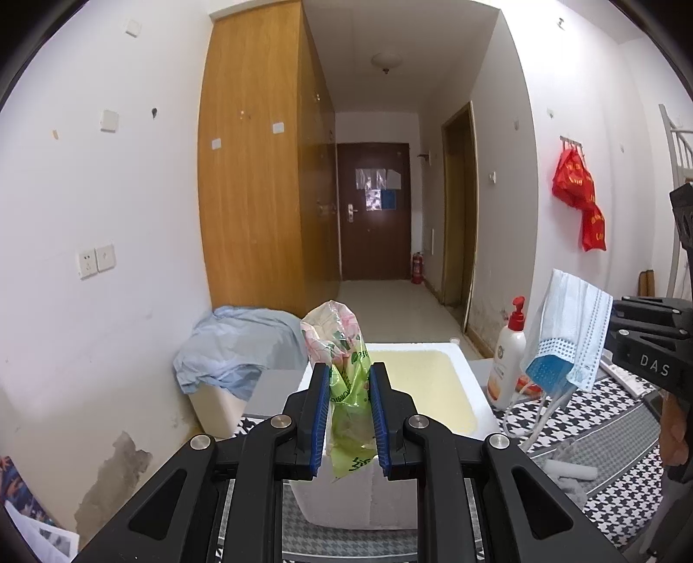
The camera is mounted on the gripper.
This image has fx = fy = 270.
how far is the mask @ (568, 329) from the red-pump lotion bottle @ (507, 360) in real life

Approximately 31.7 centimeters.

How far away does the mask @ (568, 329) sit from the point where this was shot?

Approximately 9.7 centimeters.

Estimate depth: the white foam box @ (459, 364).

Approximately 27.3 centimeters.

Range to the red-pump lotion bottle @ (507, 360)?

Approximately 36.7 centimeters.

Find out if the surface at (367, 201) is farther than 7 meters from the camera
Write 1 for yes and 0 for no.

0

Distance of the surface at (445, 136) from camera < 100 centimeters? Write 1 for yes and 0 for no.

0

